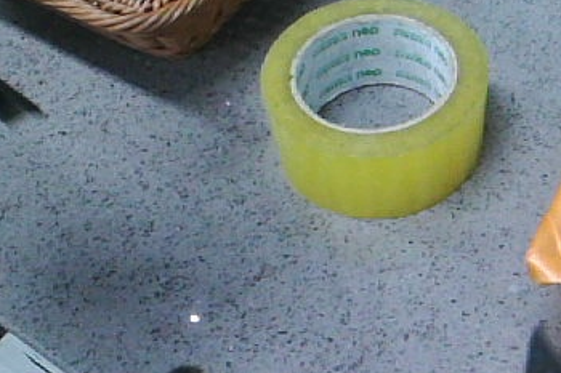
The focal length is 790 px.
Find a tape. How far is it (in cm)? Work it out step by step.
Position in the image: (377, 149)
Edge pixels: (265, 107), (486, 107)
Apparent size = 486 - 265 = 221 px
Actual size ≈ 10.5 cm
Distance from the camera = focal length * actual size / apparent size = 790 * 10.5 / 221 = 37.5 cm
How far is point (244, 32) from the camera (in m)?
0.479
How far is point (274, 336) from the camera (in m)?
0.357
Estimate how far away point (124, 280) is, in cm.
38.1
